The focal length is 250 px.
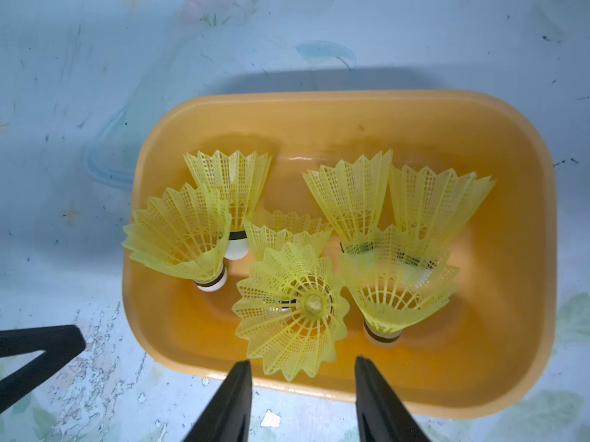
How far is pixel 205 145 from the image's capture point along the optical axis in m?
0.19

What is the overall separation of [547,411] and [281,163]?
0.859 ft

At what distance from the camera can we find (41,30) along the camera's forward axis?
28.7 centimetres

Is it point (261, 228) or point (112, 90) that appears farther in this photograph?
point (112, 90)

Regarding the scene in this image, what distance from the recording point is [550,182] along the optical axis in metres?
0.13

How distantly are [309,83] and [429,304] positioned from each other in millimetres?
195

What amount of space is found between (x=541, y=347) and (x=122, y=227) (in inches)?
12.64

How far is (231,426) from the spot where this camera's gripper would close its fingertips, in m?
0.03

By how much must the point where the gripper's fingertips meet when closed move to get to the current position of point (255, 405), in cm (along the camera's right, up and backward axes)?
(-3.4, -9.1, -11.1)

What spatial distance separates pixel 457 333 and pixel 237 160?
192 mm

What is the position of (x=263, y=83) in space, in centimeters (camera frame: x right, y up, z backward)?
(-2.9, 12.0, -23.8)

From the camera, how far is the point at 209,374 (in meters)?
0.14

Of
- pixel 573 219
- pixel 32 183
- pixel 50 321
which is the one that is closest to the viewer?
pixel 573 219

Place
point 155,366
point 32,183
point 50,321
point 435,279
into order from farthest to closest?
point 32,183
point 50,321
point 155,366
point 435,279

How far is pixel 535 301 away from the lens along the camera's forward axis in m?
0.13

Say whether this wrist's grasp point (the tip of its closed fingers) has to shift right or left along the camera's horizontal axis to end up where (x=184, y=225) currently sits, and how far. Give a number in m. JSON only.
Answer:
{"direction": "left", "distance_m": 0.076}

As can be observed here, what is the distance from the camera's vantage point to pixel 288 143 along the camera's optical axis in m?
0.20

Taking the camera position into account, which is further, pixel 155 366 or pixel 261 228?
pixel 155 366

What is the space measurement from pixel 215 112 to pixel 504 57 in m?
0.23

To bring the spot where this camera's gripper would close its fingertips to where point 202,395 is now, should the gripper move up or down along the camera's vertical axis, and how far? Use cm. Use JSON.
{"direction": "down", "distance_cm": 8.9}

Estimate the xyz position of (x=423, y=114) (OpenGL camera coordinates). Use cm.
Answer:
(7.9, 6.1, -15.4)

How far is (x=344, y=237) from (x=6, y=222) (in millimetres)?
353

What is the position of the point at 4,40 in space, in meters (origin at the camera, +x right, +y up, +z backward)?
(-0.333, 0.193, -0.294)

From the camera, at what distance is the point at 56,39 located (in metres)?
0.28

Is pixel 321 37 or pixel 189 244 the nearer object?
pixel 189 244

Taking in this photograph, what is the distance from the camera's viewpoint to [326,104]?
0.16 metres

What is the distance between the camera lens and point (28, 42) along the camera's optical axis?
0.29 metres
